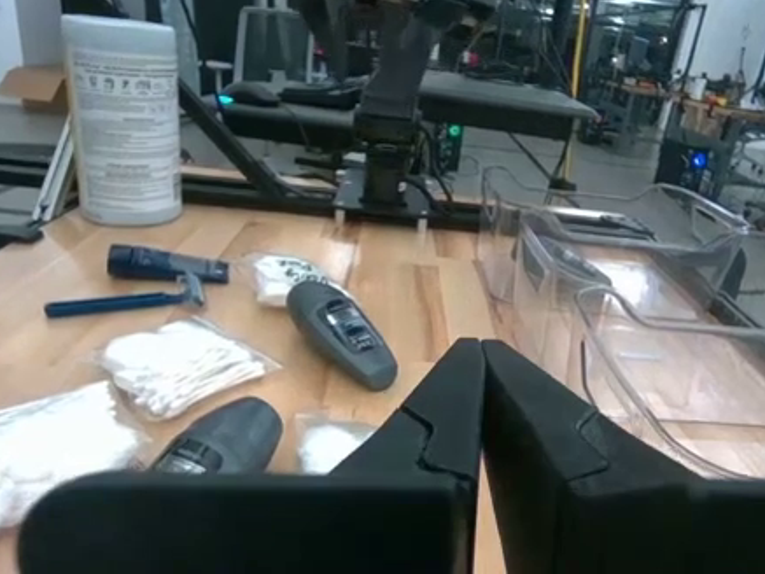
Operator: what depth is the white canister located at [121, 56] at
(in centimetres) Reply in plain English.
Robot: The distance from the camera to the white canister located at [121, 56] is 55.9 centimetres.
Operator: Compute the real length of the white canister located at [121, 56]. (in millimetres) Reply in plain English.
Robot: Measured end to end, the white canister located at [121, 56] is approximately 209 millimetres.
